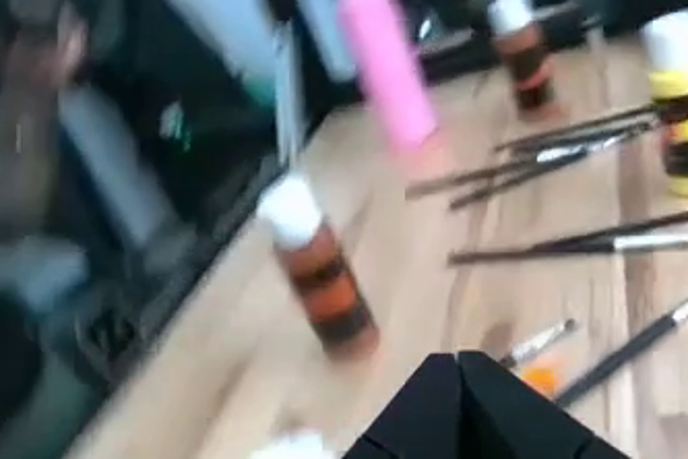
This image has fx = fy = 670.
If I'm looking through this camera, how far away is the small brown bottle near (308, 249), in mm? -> Roughly 340 millimetres
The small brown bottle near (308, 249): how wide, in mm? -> Roughly 30 millimetres
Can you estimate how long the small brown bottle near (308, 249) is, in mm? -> Roughly 105 millimetres
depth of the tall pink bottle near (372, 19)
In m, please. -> Roughly 0.556 metres
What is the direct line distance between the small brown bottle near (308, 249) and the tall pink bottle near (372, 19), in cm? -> Roughly 29.1 centimetres
